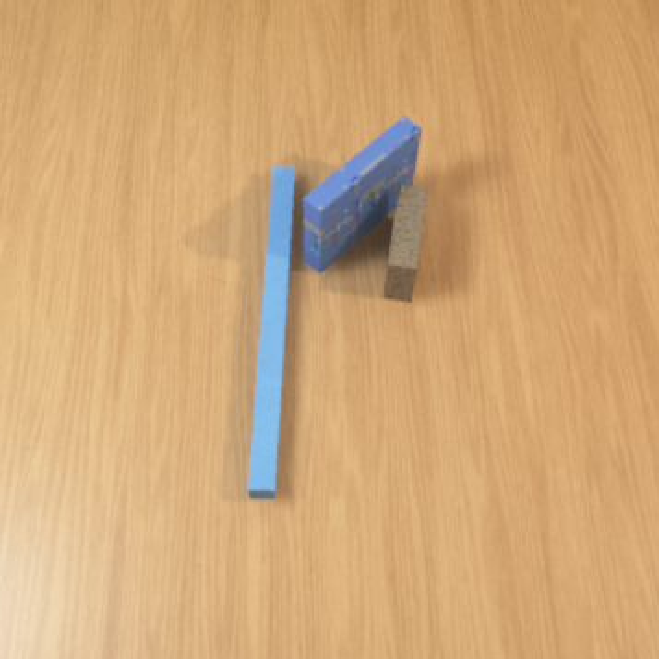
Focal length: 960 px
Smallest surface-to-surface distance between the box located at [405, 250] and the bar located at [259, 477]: 72 mm
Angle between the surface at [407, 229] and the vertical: 90 degrees
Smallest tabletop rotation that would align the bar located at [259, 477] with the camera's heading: 0 degrees
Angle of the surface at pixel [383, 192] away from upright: 0 degrees
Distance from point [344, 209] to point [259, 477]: 199 mm
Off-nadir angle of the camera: 28 degrees
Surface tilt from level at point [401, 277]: 90 degrees
